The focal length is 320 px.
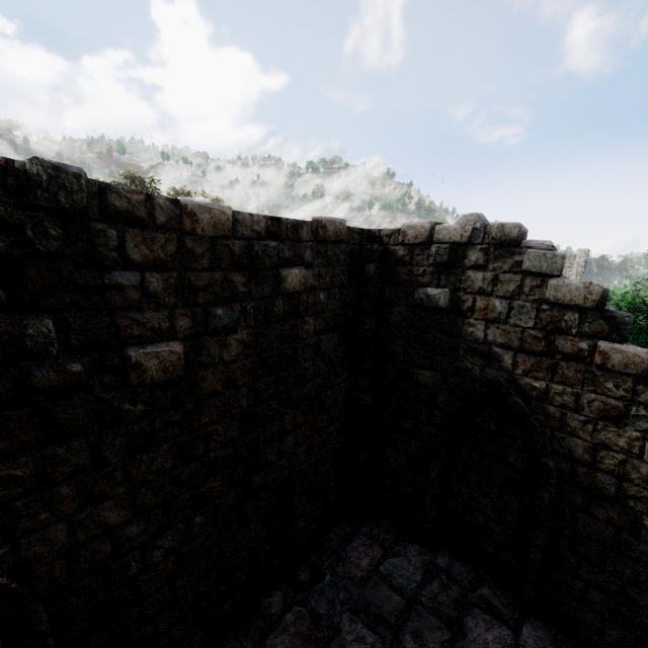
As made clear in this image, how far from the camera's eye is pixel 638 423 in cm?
482

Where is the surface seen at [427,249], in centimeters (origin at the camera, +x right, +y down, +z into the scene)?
(204, -146, 636)

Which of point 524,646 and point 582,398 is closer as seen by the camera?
point 582,398

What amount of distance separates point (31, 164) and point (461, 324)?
6189 millimetres

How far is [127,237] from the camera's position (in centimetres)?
314

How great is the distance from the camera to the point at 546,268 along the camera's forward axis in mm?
5207

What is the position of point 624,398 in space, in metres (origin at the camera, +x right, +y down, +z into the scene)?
(4.52, 1.12, 4.88)

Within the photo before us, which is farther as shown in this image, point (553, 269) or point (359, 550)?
point (359, 550)

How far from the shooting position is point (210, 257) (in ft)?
12.8

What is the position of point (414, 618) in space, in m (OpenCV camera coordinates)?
(1.64, 5.33, 5.87)

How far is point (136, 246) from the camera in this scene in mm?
3219

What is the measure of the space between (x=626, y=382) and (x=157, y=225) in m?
6.69

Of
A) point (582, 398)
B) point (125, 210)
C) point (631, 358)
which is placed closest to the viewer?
point (125, 210)

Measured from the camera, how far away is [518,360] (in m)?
5.66

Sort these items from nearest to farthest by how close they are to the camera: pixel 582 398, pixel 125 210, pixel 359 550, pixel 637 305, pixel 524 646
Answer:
pixel 125 210, pixel 582 398, pixel 524 646, pixel 359 550, pixel 637 305

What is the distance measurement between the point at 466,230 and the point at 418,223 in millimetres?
918

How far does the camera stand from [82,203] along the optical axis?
272 cm

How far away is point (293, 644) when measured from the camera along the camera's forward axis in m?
5.40

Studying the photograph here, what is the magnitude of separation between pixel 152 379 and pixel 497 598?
24.7 feet

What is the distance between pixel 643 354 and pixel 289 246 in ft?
17.6

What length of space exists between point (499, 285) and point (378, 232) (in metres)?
2.62

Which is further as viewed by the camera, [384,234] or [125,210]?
[384,234]

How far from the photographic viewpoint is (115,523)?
3611 millimetres
